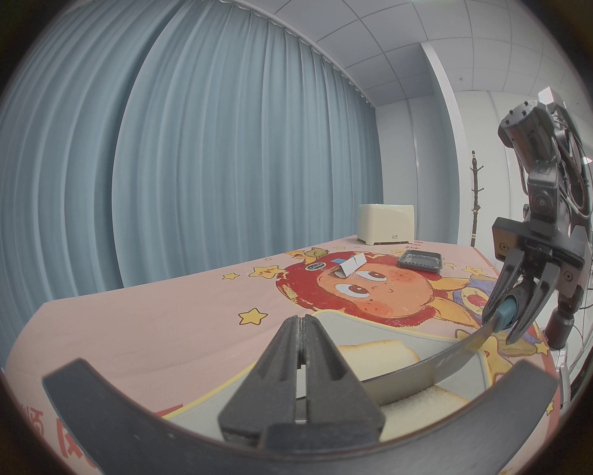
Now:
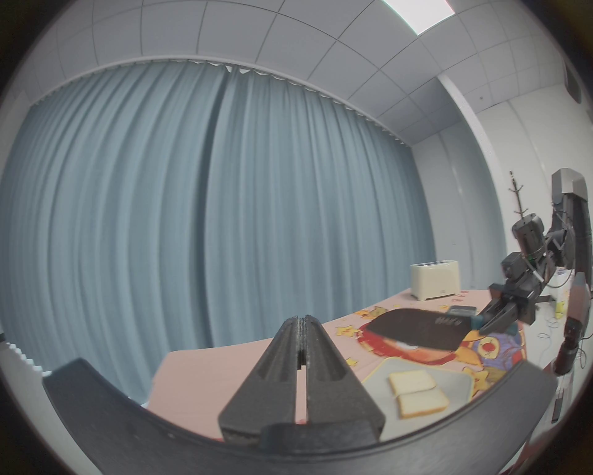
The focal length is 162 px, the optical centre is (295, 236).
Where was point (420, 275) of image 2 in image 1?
[369, 214]
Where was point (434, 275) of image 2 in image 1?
[386, 216]
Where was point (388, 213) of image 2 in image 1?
[340, 163]
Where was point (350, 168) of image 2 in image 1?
[304, 108]
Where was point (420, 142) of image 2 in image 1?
[386, 105]
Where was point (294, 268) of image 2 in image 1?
[224, 207]
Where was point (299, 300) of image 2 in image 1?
[230, 246]
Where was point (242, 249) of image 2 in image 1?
[158, 180]
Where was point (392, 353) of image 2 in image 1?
[328, 303]
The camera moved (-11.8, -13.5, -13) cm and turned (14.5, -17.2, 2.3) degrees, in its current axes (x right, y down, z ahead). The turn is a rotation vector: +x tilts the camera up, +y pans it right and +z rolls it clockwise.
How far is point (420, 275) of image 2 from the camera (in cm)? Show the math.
Match in image 1: (369, 214)
Lens distortion: too large to triangulate
Estimated depth: about 60.8 cm
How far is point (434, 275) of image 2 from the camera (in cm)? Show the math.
Match in image 1: (386, 216)
Lens distortion: too large to triangulate
Estimated depth: about 57.7 cm
